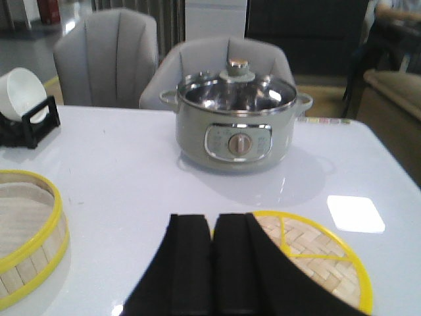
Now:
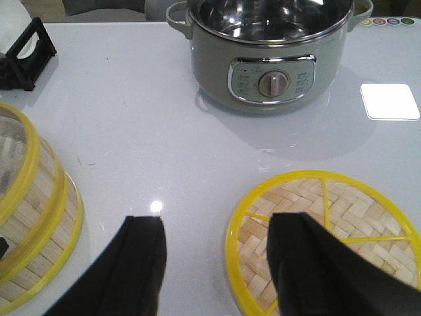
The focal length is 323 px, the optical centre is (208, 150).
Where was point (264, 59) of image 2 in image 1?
[233, 125]
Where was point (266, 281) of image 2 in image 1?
hidden
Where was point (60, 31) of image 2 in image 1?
[65, 111]
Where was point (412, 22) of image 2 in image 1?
[349, 122]
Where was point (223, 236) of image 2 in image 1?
hidden
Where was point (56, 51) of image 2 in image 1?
[60, 123]
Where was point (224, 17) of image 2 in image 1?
[204, 103]
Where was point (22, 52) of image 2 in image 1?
[33, 118]
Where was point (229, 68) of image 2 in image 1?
[206, 131]
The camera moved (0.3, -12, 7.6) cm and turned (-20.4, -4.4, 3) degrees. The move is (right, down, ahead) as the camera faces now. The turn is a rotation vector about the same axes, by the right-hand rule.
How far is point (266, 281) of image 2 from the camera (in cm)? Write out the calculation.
In image 1: hidden, so can't triangulate
Depth by eye: about 33.7 cm
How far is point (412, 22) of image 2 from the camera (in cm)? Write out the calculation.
In image 1: (349, 122)
Lens distortion: small
With the camera's turn undone = (349, 122) rotated by (20.4, 4.4, -3) degrees = (392, -17)
Disparity in y = -17 - 22 = -39 px
Pixels from centre = -17 - 150 = -167 px
Depth = (focal length * move down - pixels from centre * move ahead) / disparity = (323 * (-12) - (-167) * 7.6) / (-39) = (-3876 - (-1269.2)) / (-39) = -2606.8 / (-39) = 66.8 cm
